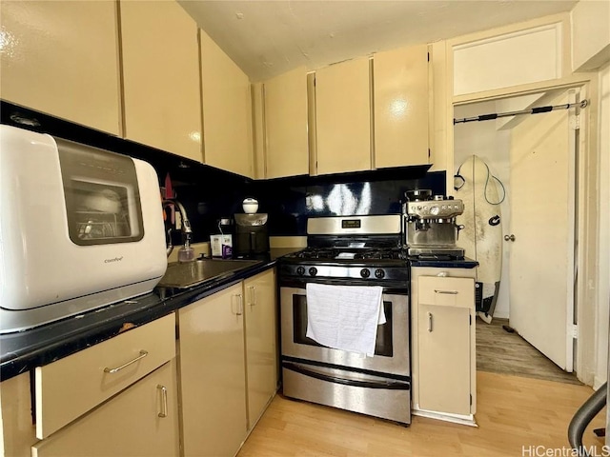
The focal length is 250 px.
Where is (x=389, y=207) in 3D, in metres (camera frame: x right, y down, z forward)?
(0.68, -0.17, 2.00)

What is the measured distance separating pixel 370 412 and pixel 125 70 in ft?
6.78

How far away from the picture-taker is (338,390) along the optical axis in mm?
1508

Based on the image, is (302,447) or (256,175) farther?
(256,175)

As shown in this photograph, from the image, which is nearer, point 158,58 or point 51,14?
point 51,14

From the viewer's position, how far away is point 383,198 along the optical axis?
2014 millimetres

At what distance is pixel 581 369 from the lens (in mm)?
1741

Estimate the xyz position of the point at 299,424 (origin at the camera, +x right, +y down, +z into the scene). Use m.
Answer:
(-0.03, 1.14, 1.46)

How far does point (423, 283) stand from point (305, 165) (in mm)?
1152

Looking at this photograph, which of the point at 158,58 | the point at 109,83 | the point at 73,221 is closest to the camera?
the point at 73,221

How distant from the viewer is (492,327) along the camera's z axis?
2.70 m

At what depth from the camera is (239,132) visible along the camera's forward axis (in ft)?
5.82

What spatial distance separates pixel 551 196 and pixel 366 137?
1610 mm

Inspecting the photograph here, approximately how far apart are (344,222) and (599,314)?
5.85 feet

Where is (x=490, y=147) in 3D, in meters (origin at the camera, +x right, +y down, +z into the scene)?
(2.20, -0.97, 2.96)

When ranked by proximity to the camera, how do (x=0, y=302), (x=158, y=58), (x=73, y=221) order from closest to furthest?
(x=0, y=302) → (x=73, y=221) → (x=158, y=58)

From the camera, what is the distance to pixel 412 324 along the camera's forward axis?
144cm

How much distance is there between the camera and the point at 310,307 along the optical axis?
59.7 inches

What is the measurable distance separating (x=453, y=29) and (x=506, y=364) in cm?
257

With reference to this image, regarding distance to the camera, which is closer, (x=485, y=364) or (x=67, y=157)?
(x=67, y=157)

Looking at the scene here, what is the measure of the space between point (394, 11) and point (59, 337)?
84.7 inches

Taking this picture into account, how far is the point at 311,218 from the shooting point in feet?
7.11

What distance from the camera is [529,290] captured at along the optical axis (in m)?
2.31
